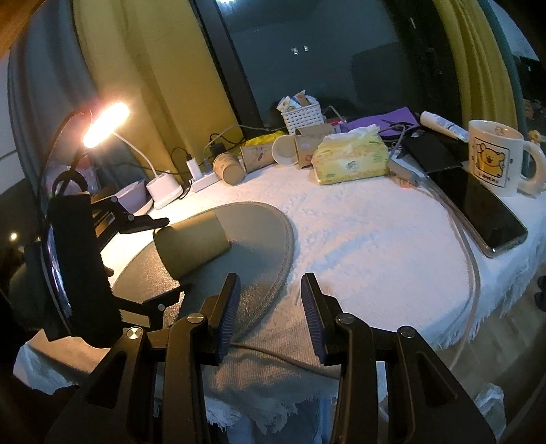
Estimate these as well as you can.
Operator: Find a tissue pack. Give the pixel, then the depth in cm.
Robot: 351,161, 28.8 centimetres
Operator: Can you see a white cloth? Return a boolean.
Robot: True
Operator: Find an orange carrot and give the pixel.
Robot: The camera can't see the orange carrot from here.
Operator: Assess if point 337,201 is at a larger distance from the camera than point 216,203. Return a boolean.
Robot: False
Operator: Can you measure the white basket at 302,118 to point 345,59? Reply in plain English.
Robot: Approximately 40.6 centimetres.
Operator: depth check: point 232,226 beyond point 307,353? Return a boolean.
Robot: True
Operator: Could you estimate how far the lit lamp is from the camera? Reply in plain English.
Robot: 35.7 centimetres or so.
